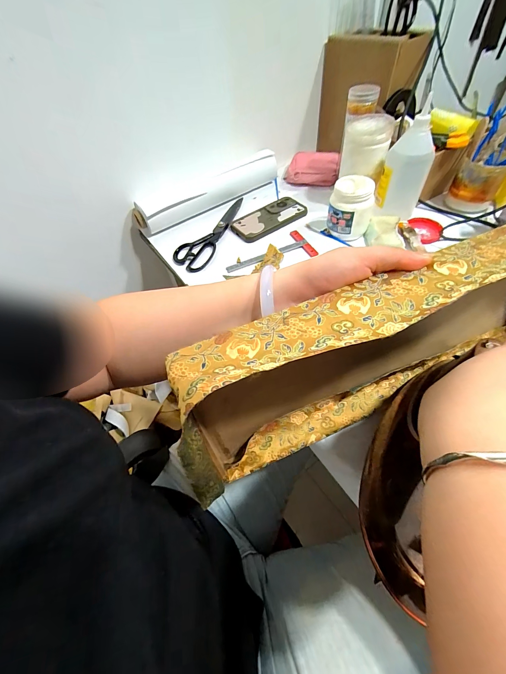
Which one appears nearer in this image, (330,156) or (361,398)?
(361,398)

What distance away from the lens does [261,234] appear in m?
0.575

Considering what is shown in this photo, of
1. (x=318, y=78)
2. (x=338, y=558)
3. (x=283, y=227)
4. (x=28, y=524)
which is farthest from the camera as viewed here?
(x=318, y=78)

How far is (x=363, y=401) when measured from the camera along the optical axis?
339mm

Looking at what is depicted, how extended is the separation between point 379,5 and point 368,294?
2.628ft

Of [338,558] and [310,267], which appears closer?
[310,267]

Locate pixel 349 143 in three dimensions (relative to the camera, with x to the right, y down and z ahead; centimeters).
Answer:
(17.5, -35.0, 50.5)

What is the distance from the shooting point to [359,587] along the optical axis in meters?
0.344

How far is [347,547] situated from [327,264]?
414 millimetres

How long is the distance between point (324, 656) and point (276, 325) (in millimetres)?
370

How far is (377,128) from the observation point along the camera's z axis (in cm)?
49.9

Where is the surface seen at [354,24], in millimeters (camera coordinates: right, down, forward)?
(223, -686, 613)

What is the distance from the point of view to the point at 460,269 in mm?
238

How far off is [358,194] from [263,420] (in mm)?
407

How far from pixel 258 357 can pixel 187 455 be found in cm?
9.7

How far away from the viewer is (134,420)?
727mm

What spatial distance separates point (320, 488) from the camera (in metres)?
0.889

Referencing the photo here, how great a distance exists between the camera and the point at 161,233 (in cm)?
63.4

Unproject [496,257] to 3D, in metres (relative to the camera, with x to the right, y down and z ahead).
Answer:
(0.210, -0.069, 0.241)

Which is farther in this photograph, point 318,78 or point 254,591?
point 318,78

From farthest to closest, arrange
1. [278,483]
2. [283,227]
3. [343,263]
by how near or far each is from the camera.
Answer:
[283,227] → [278,483] → [343,263]

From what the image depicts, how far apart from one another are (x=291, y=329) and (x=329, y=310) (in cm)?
3.6

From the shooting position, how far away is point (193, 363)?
0.691ft
